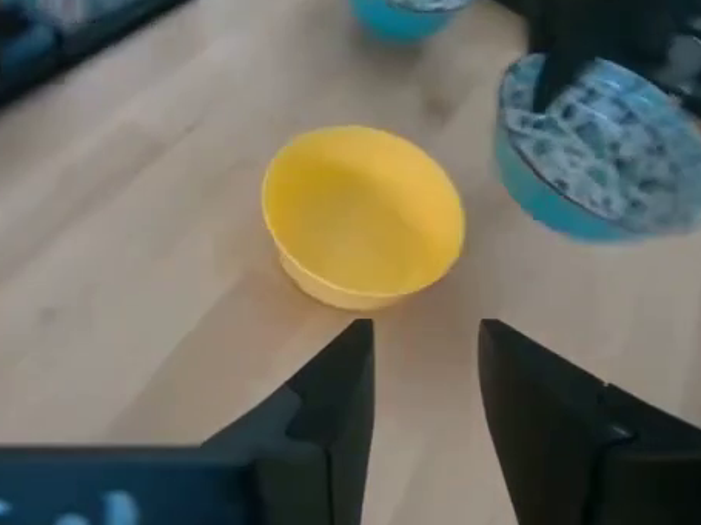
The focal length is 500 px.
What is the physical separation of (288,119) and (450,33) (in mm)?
290

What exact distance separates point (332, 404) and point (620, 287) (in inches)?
16.97

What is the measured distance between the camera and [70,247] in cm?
31.6

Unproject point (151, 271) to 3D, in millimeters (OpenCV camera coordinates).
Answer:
(-124, 6, 320)

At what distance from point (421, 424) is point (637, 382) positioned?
7.32 inches

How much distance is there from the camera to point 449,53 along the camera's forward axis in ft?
1.90

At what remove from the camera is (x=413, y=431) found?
30.4cm

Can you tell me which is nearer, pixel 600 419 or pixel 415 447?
pixel 600 419

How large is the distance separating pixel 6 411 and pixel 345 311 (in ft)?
0.63

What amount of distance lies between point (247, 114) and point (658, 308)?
393mm

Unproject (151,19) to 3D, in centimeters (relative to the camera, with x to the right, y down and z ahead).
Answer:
(-18.1, -22.3, 46.5)

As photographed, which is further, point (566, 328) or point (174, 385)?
point (566, 328)

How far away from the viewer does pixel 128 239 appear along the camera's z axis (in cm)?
32.9

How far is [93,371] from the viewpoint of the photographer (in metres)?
0.28

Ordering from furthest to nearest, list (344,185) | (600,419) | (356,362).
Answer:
(344,185), (356,362), (600,419)

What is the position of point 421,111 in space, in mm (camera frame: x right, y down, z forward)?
(71, -150, 495)

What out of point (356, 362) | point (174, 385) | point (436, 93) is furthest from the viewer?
point (436, 93)

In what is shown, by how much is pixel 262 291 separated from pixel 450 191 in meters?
0.14

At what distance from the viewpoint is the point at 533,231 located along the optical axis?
1.435 feet

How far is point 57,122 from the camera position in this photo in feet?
1.21

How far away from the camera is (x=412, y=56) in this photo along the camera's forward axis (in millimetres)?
551

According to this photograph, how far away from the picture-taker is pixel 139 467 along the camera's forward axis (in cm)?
3.5

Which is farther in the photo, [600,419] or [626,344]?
[626,344]
